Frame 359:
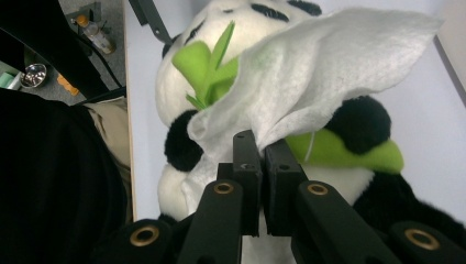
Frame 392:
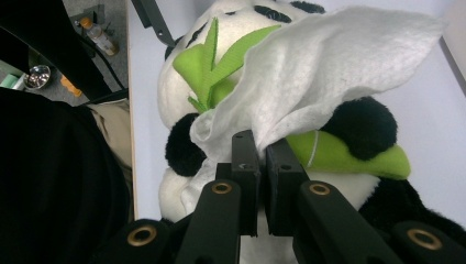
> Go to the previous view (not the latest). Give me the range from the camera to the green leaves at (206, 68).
106 millimetres
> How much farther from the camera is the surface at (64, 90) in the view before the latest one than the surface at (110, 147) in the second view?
749 millimetres
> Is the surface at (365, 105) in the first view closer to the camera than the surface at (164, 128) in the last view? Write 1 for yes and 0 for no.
1
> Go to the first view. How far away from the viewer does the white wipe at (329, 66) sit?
95 millimetres
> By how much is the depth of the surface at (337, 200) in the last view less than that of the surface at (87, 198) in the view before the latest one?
231 millimetres
